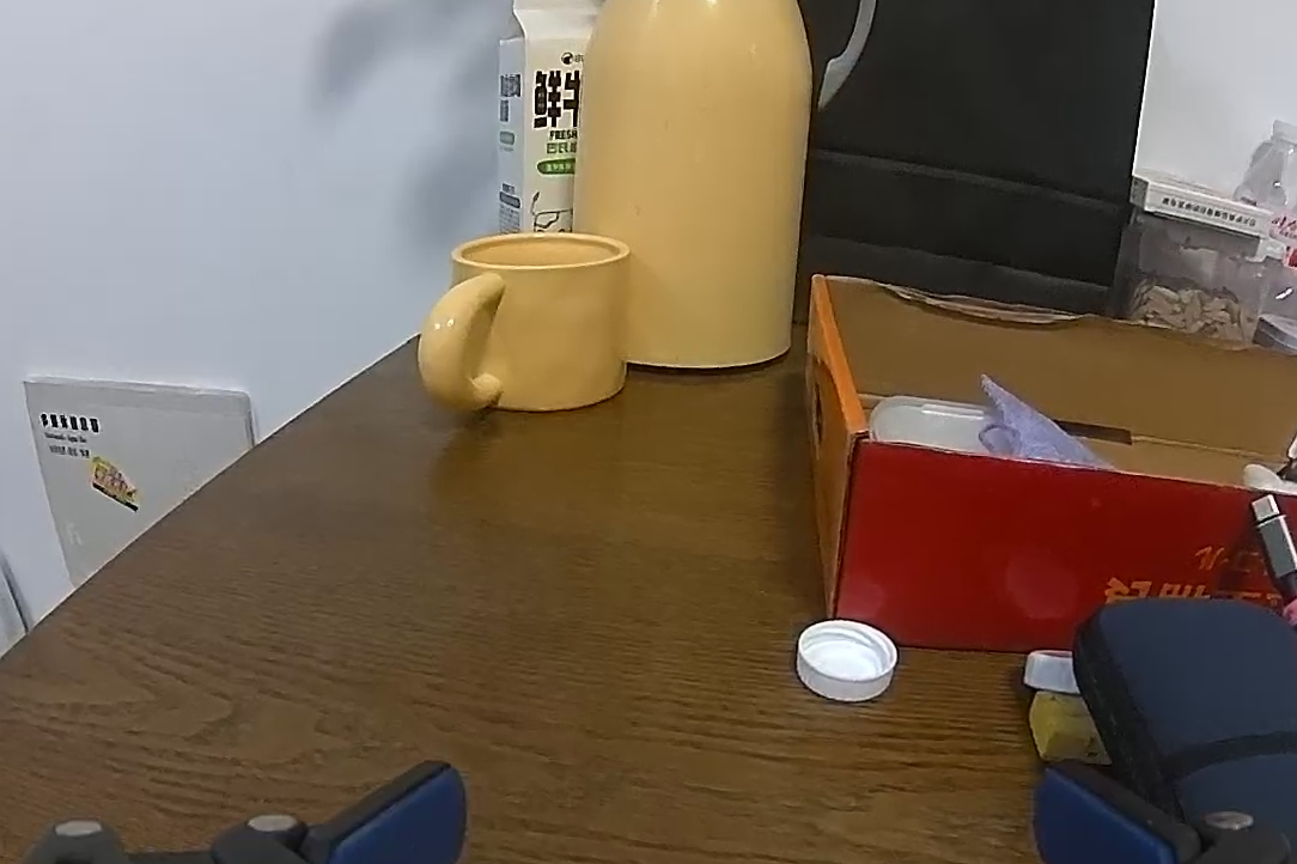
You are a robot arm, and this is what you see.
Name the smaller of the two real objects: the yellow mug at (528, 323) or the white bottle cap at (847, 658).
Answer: The white bottle cap.
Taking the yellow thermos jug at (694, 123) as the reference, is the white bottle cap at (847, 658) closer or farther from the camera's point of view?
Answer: Closer.
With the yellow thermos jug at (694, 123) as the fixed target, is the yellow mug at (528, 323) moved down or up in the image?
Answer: Up.
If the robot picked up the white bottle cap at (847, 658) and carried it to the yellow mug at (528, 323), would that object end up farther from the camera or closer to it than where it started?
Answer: Farther.
